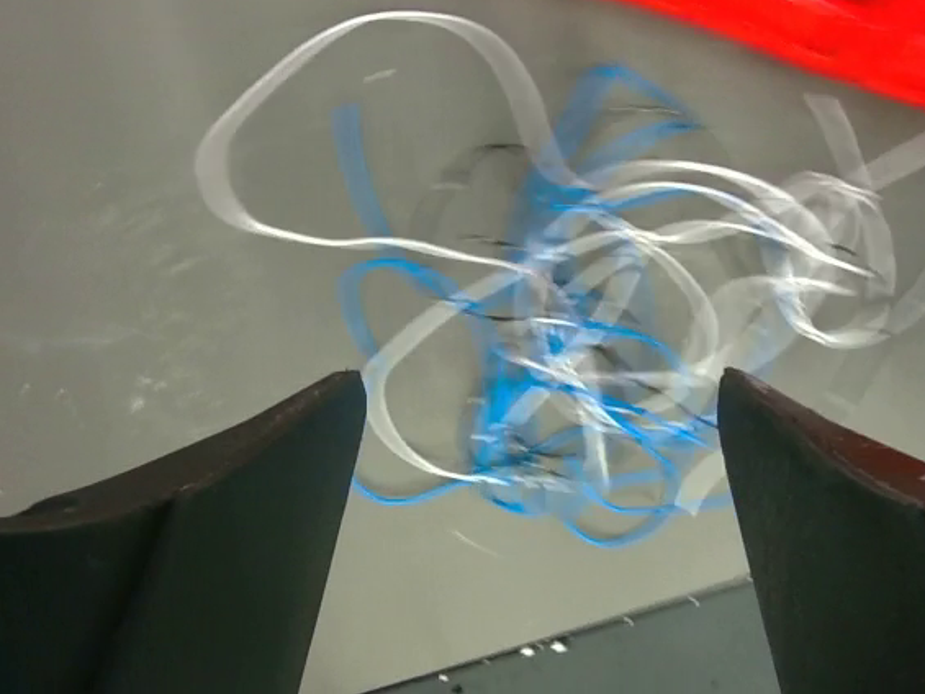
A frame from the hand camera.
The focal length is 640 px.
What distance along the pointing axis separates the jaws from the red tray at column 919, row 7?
Around 14.0 centimeters forward.
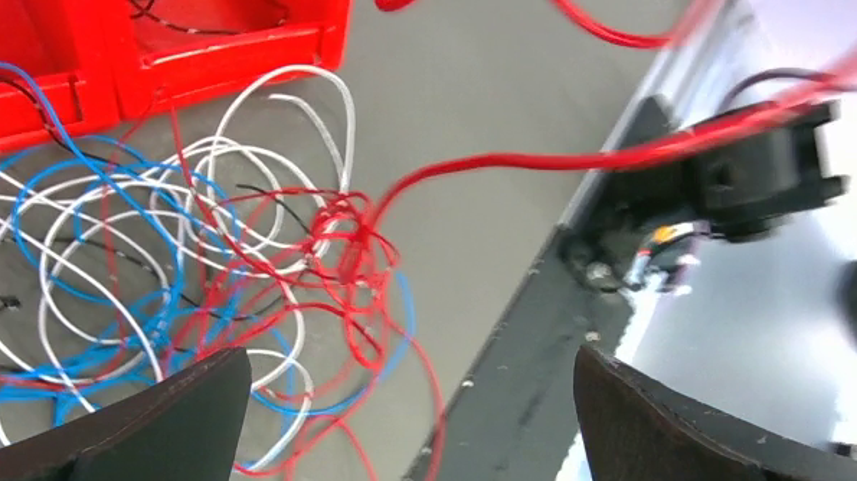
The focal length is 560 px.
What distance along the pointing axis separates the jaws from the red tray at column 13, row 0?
Around 17.8 centimeters forward.
